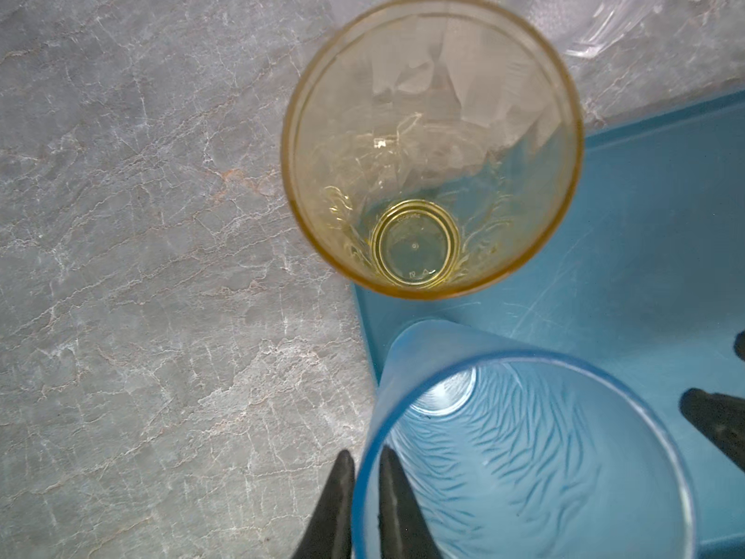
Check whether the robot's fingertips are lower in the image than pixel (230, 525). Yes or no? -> No
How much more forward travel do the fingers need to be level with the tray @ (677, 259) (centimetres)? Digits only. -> 13.0
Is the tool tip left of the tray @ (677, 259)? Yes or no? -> Yes
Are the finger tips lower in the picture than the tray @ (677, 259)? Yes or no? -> Yes
